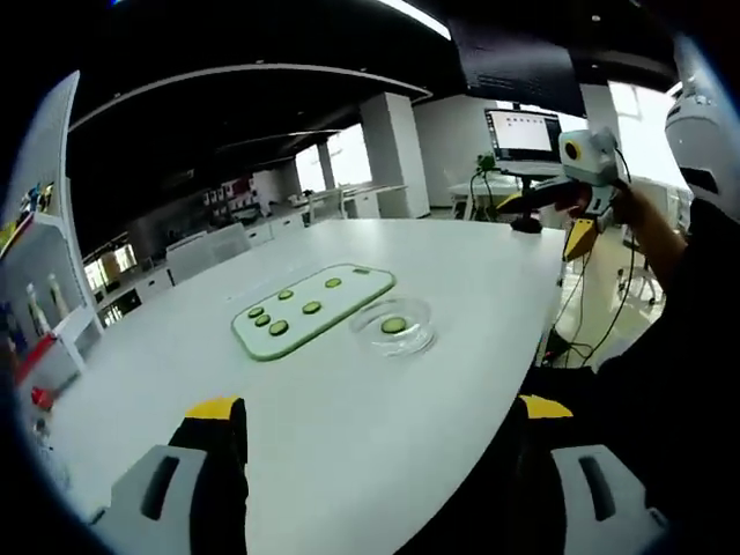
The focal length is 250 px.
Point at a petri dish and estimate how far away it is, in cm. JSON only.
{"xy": [394, 326], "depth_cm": 31.3}
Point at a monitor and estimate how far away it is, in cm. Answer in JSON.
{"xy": [523, 135], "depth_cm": 69.0}
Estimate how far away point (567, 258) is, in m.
0.181
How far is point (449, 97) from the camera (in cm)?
378.7
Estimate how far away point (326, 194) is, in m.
2.980
